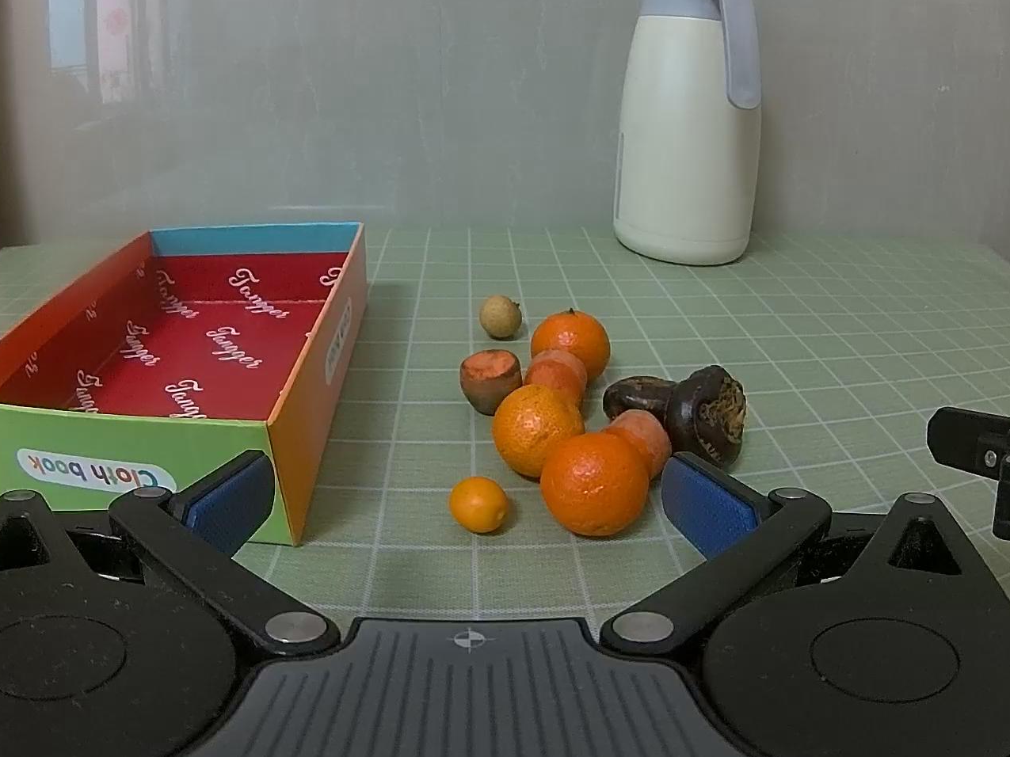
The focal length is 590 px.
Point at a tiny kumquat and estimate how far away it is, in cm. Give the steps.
Location: (479, 504)
Edges: (454, 485), (504, 524)
Size in pixels = √((504 - 454)² + (524 - 485)²) = 63 px
True size ≈ 2.4 cm
Depth = focal length · true size / size in pixels = 590 · 2.4 / 63 = 22.5 cm
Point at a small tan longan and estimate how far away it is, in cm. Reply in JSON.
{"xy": [499, 316], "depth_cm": 36.4}
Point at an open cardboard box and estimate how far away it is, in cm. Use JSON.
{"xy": [313, 370], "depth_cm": 24.6}
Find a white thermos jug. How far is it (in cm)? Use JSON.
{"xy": [689, 116], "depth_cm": 44.5}
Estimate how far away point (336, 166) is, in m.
0.599
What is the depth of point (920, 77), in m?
0.527
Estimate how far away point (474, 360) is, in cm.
29.6
